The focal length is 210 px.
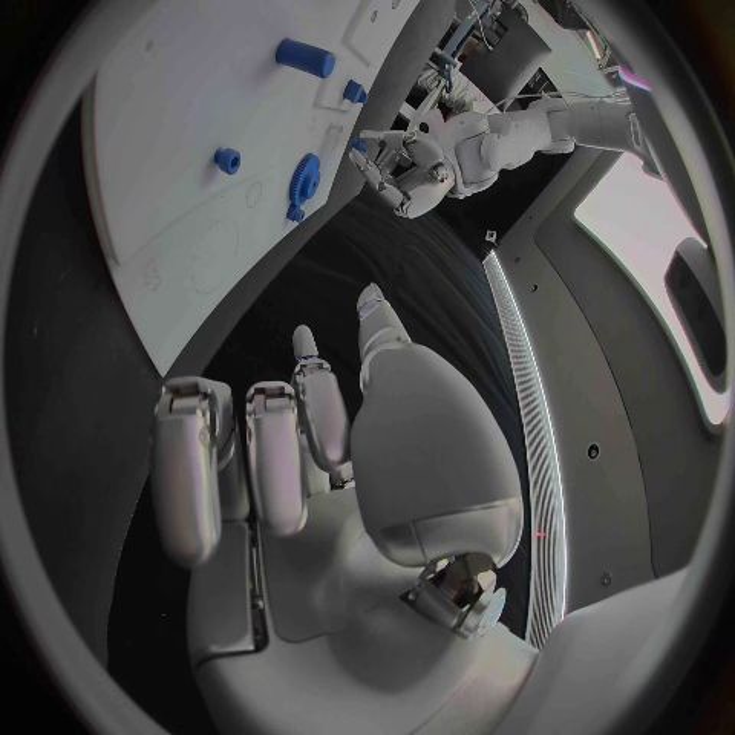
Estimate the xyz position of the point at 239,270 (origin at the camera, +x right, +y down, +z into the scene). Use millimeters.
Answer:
(-149, -95, 214)

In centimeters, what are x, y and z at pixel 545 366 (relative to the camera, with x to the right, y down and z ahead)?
(162.4, -0.4, 137.5)

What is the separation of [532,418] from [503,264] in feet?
5.92

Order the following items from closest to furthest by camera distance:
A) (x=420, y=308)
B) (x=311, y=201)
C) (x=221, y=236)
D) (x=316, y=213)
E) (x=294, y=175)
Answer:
(x=221, y=236)
(x=294, y=175)
(x=311, y=201)
(x=316, y=213)
(x=420, y=308)

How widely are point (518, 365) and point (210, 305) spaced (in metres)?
2.25

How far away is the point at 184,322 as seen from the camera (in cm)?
15.4

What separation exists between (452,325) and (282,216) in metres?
1.17

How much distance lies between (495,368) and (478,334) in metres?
0.25

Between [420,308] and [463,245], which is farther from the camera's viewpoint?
[463,245]

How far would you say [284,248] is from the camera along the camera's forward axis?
0.34m

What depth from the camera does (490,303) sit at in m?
2.00

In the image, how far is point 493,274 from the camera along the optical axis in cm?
232.4

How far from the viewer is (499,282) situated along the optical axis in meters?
2.21

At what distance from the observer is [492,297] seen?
2171 millimetres

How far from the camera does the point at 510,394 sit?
4.617 ft

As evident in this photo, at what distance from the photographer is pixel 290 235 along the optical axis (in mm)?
334

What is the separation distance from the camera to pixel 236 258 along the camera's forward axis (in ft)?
0.64

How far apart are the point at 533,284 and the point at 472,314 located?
118.1 centimetres

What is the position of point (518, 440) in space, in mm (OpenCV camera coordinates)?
(1155, 431, 1215)

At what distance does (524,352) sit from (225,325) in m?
2.29

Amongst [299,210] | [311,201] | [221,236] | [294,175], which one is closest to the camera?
[221,236]

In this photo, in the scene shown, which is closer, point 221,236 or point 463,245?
point 221,236

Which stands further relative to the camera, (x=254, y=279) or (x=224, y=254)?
(x=254, y=279)
